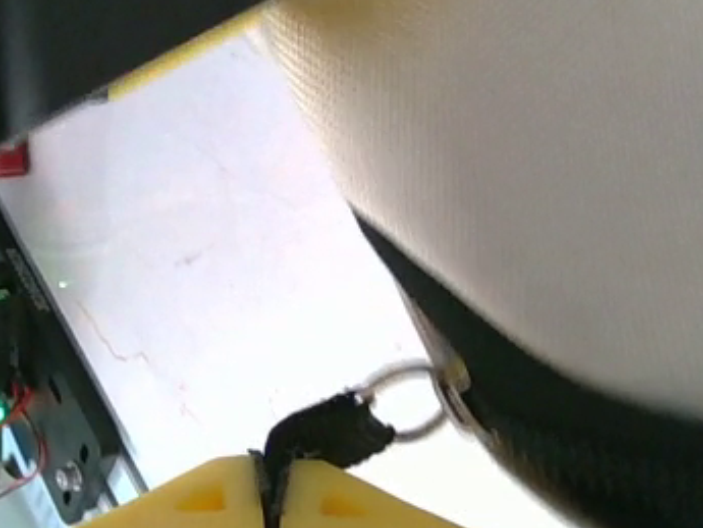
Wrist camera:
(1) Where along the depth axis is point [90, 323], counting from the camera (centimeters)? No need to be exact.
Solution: approx. 34 centimetres
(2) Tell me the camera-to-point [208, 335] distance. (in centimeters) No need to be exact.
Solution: approx. 28 centimetres
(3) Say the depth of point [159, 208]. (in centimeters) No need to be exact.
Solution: approx. 29 centimetres
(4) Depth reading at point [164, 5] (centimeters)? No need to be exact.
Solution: approx. 7 centimetres
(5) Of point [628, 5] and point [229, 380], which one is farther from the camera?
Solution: point [229, 380]
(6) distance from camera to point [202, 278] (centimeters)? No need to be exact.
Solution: approx. 27 centimetres
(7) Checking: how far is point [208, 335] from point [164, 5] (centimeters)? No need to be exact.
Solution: approx. 21 centimetres
